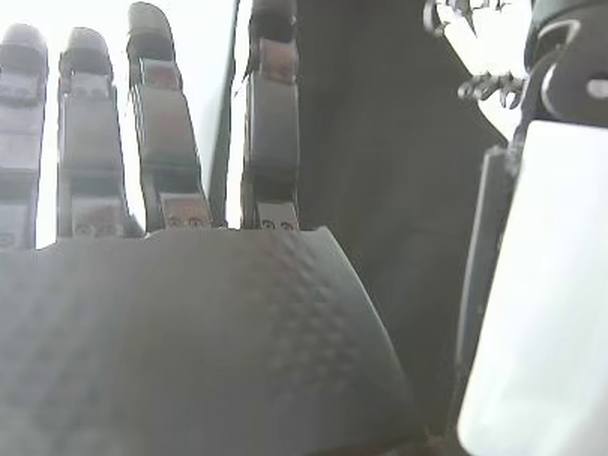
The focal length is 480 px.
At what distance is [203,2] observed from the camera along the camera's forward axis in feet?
1.553

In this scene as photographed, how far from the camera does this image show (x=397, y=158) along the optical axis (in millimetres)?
856

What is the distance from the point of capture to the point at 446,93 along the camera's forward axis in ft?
2.616

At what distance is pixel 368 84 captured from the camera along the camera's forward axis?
82.2 centimetres

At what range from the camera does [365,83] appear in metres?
0.821

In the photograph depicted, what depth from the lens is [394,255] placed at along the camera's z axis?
3.026ft

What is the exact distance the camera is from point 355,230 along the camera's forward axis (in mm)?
914
